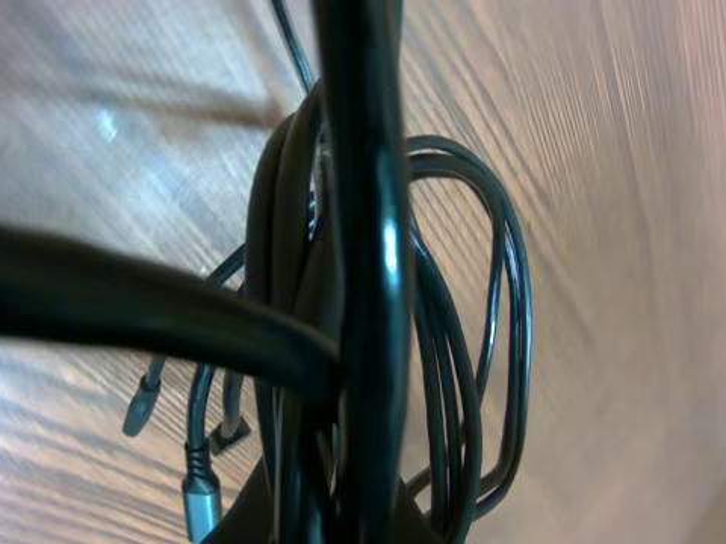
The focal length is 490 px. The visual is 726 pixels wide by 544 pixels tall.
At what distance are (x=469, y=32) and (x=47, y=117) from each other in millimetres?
217

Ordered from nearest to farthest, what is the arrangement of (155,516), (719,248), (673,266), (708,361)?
1. (155,516)
2. (673,266)
3. (719,248)
4. (708,361)

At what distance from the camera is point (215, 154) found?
0.217m

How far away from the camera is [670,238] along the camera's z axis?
1.578ft

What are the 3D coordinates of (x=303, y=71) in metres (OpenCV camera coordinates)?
(-0.028, -0.093, 0.227)

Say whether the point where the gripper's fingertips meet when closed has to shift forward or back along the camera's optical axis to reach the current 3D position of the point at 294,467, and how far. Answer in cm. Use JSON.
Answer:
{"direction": "back", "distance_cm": 3.6}

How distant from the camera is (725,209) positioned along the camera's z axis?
20.88 inches

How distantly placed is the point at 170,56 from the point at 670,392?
637 mm

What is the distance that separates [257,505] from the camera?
0.061 meters

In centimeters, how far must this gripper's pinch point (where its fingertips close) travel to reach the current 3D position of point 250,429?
19.0

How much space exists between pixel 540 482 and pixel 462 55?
1.316 feet

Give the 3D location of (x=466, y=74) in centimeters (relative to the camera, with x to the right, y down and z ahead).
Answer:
(5.9, -11.3, 28.4)

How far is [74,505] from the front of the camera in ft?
0.745

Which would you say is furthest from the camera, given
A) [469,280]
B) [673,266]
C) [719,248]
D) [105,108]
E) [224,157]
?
[719,248]

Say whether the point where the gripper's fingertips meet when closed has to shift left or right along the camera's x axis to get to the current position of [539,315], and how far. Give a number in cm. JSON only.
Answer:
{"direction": "right", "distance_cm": 14.5}

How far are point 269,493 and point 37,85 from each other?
18.2 cm

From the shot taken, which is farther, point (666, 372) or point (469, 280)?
point (666, 372)

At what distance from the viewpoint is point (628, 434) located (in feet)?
1.855

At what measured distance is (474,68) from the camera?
0.287 metres

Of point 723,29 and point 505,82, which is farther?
point 723,29

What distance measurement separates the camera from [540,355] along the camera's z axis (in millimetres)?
416

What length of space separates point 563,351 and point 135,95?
0.383m

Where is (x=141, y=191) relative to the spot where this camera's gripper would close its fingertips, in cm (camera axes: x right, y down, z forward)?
(-8.8, -6.8, 10.9)

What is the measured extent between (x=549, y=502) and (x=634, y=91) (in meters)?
0.391

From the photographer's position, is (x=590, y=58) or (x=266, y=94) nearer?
(x=266, y=94)

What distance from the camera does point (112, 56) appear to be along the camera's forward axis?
184 millimetres

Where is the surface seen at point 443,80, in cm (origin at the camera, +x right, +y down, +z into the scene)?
(4.5, -10.7, 27.7)
